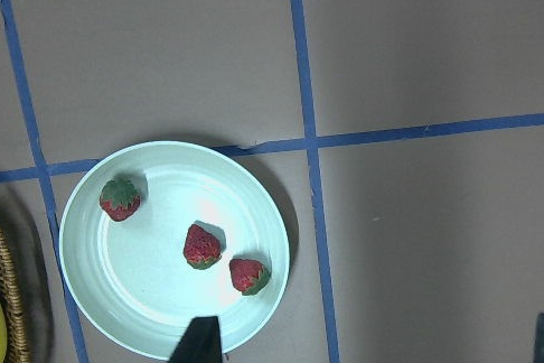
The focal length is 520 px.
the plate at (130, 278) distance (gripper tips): 14.8 inches.
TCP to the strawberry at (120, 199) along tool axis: 10.8 inches.
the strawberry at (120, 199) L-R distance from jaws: 7.9 inches to the left.
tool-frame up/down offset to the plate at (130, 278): 3.8 inches down.
